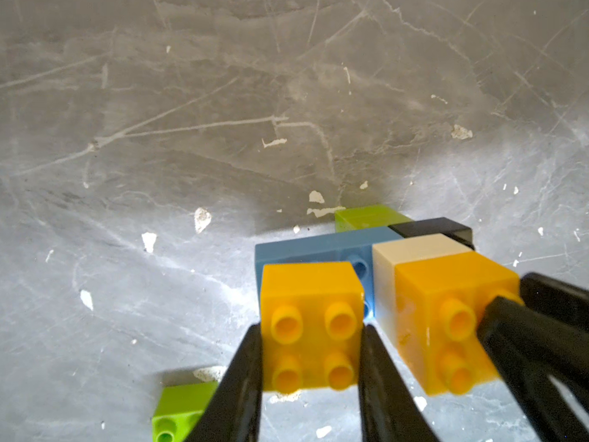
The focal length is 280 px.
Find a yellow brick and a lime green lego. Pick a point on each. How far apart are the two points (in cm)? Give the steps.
Yellow brick: pixel (310, 295), depth: about 8.2 cm
Lime green lego: pixel (183, 401), depth: about 15.8 cm
Difference across the image: about 10.9 cm
Depth difference = 15.8 - 8.2 = 7.6 cm
Straight-line distance = sqrt(difference across the image^2 + depth difference^2) = sqrt(10.9^2 + 7.6^2) = 13.3 cm
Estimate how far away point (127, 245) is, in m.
0.15
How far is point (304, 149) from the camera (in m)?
0.16
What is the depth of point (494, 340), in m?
0.07
